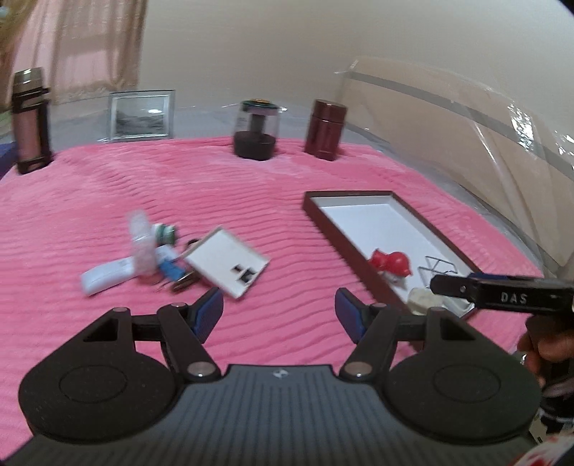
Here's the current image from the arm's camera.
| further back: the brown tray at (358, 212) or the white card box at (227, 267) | the brown tray |
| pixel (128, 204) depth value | 435 millimeters |
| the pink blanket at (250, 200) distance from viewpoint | 503 millimeters |
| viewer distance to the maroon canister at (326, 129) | 792 millimeters |
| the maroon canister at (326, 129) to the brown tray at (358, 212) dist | 359 millimeters |
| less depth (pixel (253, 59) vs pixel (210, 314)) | pixel (210, 314) |
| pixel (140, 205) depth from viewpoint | 437 millimeters |
